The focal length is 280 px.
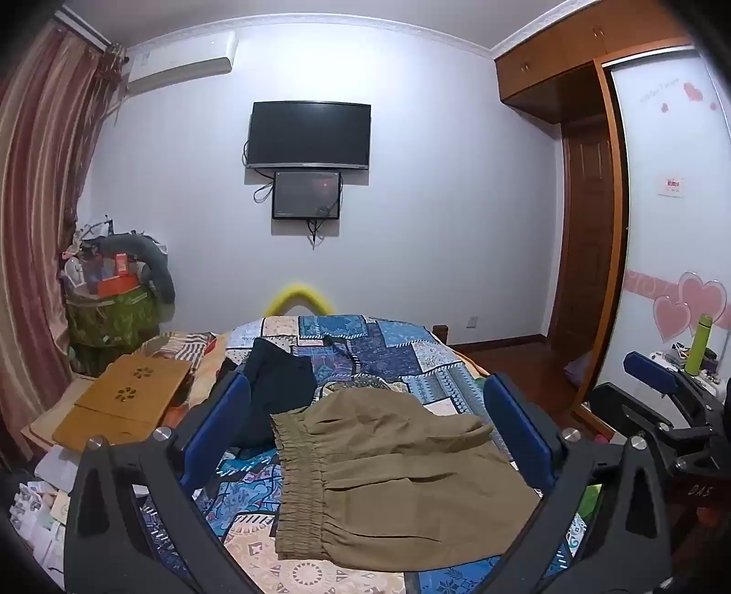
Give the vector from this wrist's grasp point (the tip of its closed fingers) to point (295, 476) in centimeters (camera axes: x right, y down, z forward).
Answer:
(-9.4, 20.5, 17.3)

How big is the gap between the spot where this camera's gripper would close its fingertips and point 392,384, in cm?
63.8

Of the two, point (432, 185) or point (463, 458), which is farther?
point (432, 185)

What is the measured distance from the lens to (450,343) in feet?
6.737

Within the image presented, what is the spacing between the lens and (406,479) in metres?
0.301

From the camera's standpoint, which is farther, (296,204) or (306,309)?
(306,309)

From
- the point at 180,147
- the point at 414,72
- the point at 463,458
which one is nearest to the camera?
the point at 463,458

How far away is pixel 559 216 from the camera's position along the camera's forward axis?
1.962 m

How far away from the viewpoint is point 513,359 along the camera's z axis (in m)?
1.952

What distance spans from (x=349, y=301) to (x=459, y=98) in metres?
1.676

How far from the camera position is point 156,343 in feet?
3.086

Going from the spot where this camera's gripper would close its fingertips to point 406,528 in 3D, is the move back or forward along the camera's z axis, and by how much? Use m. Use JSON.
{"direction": "forward", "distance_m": 0.092}

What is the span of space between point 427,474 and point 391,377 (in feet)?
1.531

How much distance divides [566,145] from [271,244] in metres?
2.499

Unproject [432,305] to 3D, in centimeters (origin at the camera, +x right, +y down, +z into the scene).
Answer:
(45.7, 7.8, 193.2)

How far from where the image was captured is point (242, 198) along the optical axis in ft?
4.931

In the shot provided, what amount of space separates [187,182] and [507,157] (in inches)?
88.60

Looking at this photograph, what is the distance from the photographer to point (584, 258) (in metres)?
1.728

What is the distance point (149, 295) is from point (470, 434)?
1.835 metres

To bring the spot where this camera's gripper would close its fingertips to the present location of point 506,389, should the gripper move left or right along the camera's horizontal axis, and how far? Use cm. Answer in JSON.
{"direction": "right", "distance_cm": 5.4}

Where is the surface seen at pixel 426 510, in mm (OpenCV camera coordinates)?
(70, 254, 253)

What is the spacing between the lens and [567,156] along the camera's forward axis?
1.732 m

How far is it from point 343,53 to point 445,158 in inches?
40.69

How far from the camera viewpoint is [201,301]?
1.590 meters

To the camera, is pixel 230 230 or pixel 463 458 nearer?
pixel 463 458

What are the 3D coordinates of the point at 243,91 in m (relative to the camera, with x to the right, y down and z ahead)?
(-0.787, -1.288, 1.310)

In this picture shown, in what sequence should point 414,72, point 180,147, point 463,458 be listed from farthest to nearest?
point 414,72
point 180,147
point 463,458
